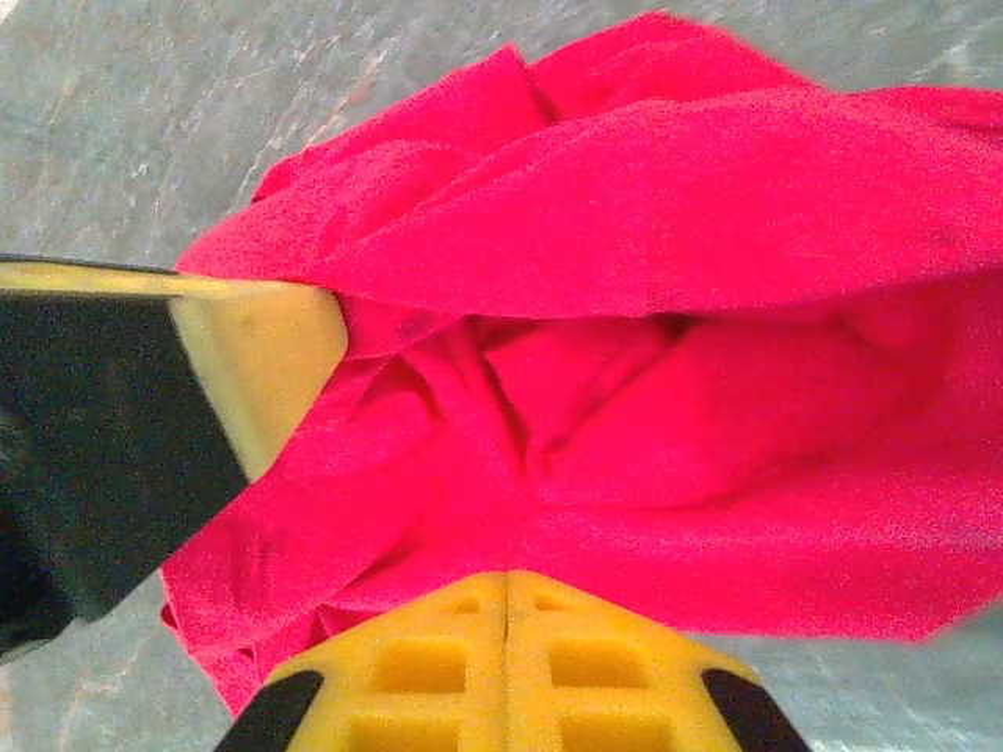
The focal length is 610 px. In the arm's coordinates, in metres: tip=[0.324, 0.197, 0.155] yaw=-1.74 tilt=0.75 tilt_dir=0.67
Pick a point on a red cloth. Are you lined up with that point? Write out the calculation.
Red cloth: at (669, 290)
Where the gripper would land if it went straight down: (686, 511)
Offset right in the image ≈ 0.008 m (as if seen from straight overhead; perspective puts the point's pixel left of the landing spot)
Offset up in the image ≈ 0.053 m
Image right, in the arm's axes = (cos(yaw), sin(yaw)) = (cos(-1.74), sin(-1.74)) = (-0.168, -0.986)
Image up, in the arm's axes = (-sin(yaw), cos(yaw)) = (0.986, -0.168)
Move = offset right × image right + offset up × image up = 0.008 × (-0.168, -0.986) + 0.053 × (0.986, -0.168) = (0.051, -0.017) m
Goal = tip + move = (0.324, 0.197) + (0.051, -0.017) = (0.375, 0.180) m
Distance to move = √(0.051² + (-0.017)²) = 0.054 m
Lined up (within 0.02 m)? 0.054 ≥ 0.02, so no
